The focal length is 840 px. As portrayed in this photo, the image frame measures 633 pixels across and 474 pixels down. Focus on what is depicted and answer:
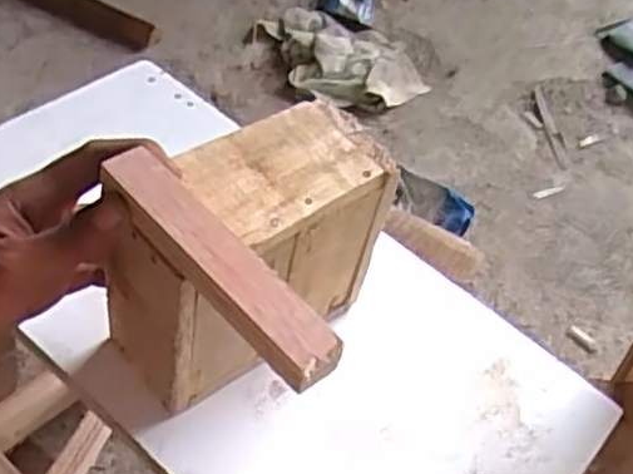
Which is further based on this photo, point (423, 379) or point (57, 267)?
point (423, 379)

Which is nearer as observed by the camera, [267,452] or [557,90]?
[267,452]

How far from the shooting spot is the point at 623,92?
3.776 feet

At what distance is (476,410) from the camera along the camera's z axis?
0.49 metres

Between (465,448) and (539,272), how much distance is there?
495 millimetres

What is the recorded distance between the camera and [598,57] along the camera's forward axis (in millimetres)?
1216

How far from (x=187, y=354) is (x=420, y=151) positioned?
0.68 metres

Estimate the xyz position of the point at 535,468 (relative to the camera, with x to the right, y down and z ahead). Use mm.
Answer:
(124, 131, 471)

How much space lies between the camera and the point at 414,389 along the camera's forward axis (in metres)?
0.49

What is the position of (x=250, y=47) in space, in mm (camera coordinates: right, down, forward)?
(-89, -256, 1129)

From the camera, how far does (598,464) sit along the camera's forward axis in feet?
1.78

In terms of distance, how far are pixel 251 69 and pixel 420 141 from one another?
0.851 feet

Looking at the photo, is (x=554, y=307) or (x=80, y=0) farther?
(x=80, y=0)

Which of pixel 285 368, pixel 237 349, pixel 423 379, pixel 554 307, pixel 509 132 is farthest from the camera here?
pixel 509 132

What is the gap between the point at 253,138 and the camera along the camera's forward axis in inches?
16.82

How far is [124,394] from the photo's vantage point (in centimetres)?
45.2

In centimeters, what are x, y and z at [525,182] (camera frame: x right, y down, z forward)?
(26.0, -6.8, 103.5)

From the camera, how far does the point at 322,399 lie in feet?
1.55

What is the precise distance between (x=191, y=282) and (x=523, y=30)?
3.336 ft

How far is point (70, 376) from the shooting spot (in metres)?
0.45

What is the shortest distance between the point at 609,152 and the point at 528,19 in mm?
299

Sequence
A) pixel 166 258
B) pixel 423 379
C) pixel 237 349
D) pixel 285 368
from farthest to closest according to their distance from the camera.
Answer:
pixel 423 379 → pixel 237 349 → pixel 166 258 → pixel 285 368

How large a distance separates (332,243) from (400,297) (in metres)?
0.11
